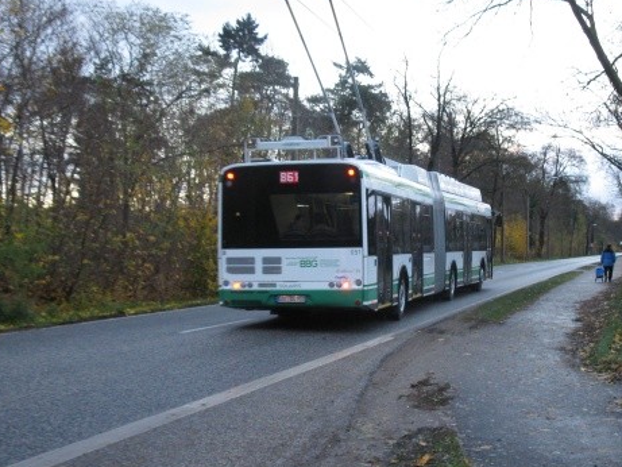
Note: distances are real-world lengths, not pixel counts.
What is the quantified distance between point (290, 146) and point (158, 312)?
6070 millimetres

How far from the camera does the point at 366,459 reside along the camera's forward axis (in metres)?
6.28

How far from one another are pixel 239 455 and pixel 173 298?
59.4 ft

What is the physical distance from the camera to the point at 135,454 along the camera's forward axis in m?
6.35

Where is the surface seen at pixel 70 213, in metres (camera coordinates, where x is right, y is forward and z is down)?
(-6.16, 21.20, -0.51)

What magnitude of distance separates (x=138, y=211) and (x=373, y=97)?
125 feet

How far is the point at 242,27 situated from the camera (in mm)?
58733

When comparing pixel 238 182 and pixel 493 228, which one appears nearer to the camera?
pixel 238 182

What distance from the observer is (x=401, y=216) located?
1713 centimetres

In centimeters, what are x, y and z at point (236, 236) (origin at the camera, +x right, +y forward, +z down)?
(-134, 1471, 6)

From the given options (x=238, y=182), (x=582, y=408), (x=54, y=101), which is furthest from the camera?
(x=54, y=101)

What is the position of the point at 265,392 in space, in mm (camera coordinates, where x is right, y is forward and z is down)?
(-500, 8913, 1747)

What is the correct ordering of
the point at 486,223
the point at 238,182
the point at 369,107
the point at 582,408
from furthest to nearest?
the point at 369,107
the point at 486,223
the point at 238,182
the point at 582,408

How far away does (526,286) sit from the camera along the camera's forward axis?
2947 centimetres

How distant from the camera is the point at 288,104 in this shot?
4692 cm

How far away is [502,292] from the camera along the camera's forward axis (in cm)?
2699

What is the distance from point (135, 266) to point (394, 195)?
9.47m

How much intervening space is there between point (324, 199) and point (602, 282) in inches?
936

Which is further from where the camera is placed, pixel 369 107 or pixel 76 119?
pixel 369 107

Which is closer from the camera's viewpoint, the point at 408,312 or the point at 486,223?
the point at 408,312

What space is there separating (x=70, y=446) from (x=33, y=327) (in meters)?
9.76

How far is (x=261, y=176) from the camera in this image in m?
14.6

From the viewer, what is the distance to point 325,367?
1068 cm
